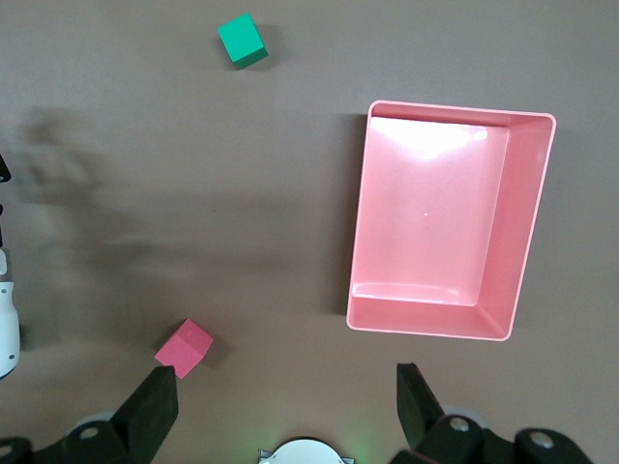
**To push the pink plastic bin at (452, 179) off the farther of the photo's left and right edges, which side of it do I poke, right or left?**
Right.

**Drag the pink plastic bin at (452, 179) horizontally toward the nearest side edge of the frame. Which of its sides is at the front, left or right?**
Right.

